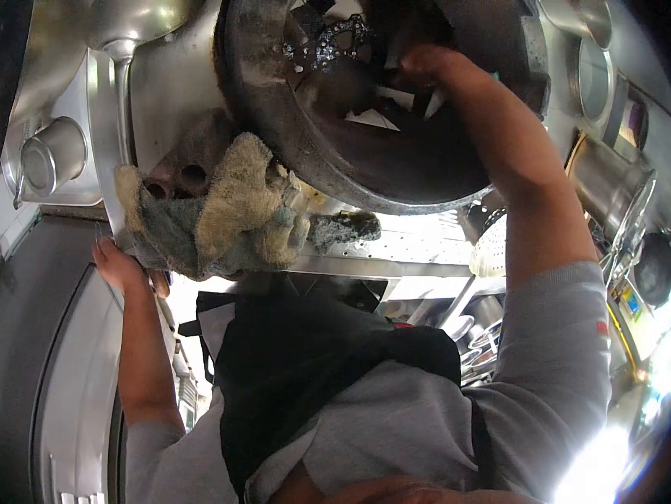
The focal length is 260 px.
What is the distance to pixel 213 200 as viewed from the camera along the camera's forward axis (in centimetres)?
19.3

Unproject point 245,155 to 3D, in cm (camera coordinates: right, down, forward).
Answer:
(-7.7, -8.4, 20.3)

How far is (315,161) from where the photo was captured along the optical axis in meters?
0.229

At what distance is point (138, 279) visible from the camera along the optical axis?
1.067 ft

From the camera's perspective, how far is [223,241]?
0.708 ft

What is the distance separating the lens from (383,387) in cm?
19.3

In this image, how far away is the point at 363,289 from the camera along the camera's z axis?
0.476m

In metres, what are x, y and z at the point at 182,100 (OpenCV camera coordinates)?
(-0.191, -0.195, 0.245)

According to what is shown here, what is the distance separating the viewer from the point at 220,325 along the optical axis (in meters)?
0.414

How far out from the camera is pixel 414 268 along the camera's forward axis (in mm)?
543

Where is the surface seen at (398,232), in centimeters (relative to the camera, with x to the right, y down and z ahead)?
(12.2, -3.6, 48.7)

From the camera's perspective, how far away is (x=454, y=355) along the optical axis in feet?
0.636
